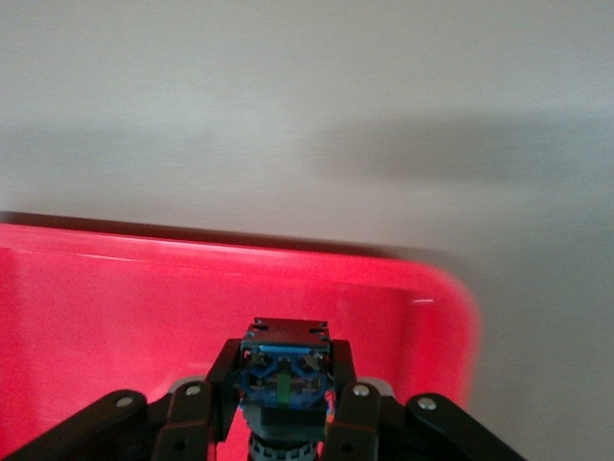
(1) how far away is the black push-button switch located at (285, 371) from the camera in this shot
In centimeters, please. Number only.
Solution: 13.1
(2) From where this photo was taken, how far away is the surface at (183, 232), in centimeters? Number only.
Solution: 22.2
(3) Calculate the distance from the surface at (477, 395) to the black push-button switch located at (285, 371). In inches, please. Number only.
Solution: 5.9
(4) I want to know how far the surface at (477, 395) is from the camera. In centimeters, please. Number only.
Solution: 22.2
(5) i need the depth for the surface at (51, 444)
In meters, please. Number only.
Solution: 0.090
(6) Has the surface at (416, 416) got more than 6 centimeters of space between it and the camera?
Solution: Yes.
